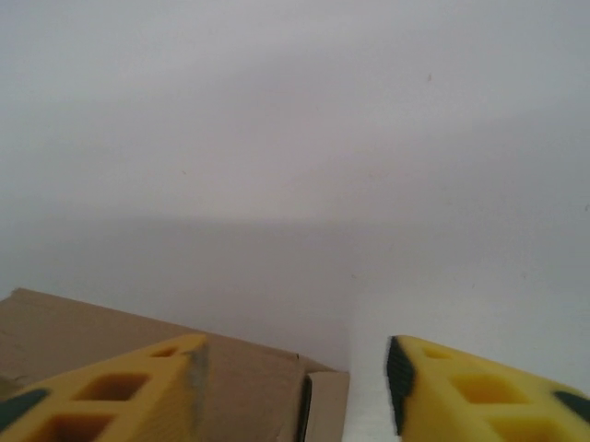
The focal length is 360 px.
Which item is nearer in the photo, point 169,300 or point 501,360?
point 501,360

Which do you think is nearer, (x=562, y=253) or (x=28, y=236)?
(x=562, y=253)

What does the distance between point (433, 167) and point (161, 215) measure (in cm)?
20.7

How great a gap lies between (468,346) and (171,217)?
0.734 ft

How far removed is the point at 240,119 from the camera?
0.973 feet

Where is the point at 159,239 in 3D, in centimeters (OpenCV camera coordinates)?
(-10.6, 1.5, 27.9)

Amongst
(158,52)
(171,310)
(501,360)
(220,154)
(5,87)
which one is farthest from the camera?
(5,87)

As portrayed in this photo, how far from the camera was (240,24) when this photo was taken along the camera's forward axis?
0.33 metres

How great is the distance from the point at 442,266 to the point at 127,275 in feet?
0.75

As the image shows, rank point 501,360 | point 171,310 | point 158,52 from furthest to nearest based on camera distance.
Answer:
1. point 158,52
2. point 171,310
3. point 501,360

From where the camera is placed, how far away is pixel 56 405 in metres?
0.06

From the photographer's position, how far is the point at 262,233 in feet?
0.84

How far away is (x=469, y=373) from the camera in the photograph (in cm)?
7.1

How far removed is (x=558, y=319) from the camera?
0.634 feet

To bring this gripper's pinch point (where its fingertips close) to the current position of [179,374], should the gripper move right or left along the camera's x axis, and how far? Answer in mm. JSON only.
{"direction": "left", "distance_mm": 25}

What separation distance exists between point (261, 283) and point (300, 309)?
0.108 feet

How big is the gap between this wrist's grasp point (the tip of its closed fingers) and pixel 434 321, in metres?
0.14

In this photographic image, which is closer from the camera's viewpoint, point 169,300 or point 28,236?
point 169,300

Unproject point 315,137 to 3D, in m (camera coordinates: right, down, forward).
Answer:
(0.014, -0.062, 0.271)

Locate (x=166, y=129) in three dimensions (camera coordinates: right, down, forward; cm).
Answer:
(-11.5, -8.0, 31.5)

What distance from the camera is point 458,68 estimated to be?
10.16 inches

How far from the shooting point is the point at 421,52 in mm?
271

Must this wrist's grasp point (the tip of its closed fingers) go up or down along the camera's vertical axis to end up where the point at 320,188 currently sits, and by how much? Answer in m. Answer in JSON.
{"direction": "up", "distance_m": 0.058}

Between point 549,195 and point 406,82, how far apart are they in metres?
0.12

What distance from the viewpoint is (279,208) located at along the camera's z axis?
10.23 inches

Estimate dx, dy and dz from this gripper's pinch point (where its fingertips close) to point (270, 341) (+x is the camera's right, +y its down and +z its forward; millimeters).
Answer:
(-18, 42, 137)

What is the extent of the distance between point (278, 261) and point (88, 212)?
182 millimetres
